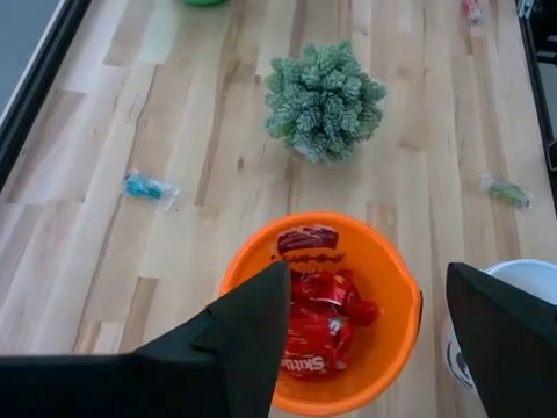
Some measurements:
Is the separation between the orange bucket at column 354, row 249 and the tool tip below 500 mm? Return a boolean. true
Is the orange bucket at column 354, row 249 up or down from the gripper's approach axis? down
